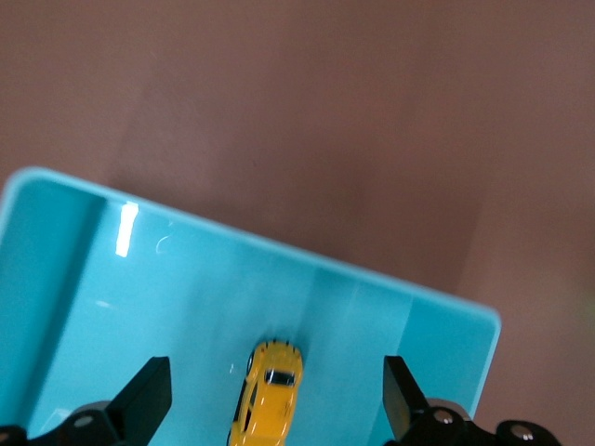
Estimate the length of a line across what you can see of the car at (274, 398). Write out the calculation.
Actual span: about 4.7 cm
Edge pixels: (241, 389), (296, 404)
Span in pixels = sqrt((296 - 241)^2 + (404 - 389)^2) = 57 px
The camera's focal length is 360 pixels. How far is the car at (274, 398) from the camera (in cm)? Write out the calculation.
Depth = focal length * actual span / span in pixels = 360 * 4.7 / 57 = 29.7 cm
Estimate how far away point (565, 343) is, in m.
0.40
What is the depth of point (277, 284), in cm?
31.4
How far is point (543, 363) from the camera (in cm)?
39.3
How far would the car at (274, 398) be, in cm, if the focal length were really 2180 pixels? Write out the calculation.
Depth = focal length * actual span / span in pixels = 2180 * 4.7 / 57 = 179.8 cm
